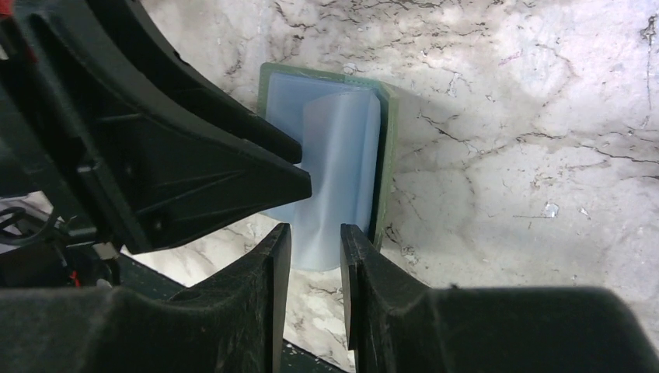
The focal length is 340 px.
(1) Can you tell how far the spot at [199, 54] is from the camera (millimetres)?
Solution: Maybe 239 millimetres.
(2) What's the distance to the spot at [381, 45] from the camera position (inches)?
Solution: The depth is 7.2 inches.
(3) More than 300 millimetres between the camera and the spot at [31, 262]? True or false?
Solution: True
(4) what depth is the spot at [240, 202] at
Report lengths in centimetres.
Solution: 16.1 centimetres from the camera.
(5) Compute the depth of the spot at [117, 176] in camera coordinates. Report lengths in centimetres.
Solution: It's 12.5 centimetres away.
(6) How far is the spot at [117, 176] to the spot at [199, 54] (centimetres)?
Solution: approx 14.8 centimetres
